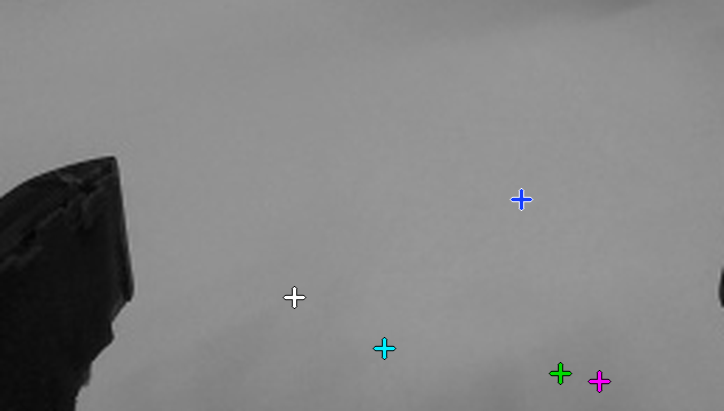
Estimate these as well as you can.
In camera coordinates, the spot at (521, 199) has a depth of 9in.
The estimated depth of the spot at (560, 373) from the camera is 7in.
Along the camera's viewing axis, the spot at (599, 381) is 7in out.
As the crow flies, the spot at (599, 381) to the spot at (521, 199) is 3in.
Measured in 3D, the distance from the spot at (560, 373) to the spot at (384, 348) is 2in.
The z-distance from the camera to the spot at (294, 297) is 8in.
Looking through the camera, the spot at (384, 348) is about 7in away.
